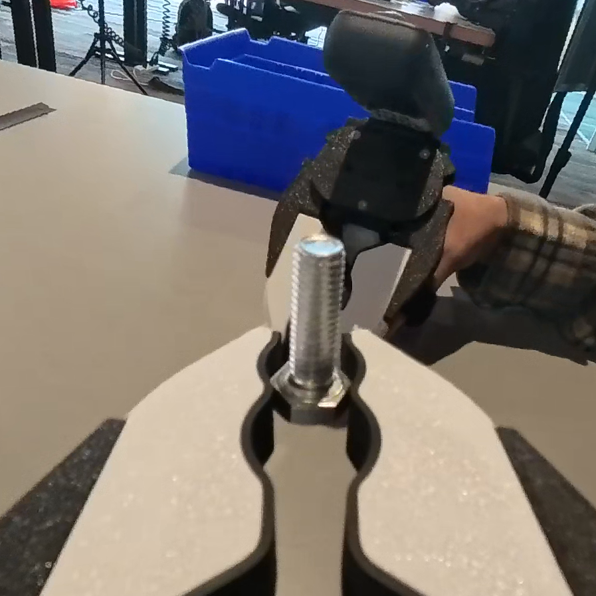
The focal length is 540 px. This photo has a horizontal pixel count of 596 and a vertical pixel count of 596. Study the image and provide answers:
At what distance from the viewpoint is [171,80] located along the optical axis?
407.8cm

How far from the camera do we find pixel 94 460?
83 millimetres

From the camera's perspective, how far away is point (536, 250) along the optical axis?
357 mm

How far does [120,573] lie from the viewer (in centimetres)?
6.4

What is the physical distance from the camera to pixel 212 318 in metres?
0.338

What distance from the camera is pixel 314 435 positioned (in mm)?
264

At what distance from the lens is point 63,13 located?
521.3 cm

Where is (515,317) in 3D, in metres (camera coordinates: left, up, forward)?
(-0.169, -0.018, 0.410)

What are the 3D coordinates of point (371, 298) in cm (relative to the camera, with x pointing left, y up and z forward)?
(-3.9, -0.3, 28.2)

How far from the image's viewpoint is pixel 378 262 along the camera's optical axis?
0.945 ft

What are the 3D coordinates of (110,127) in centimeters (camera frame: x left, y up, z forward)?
(20.1, 17.6, 62.0)

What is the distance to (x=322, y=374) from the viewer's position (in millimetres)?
108
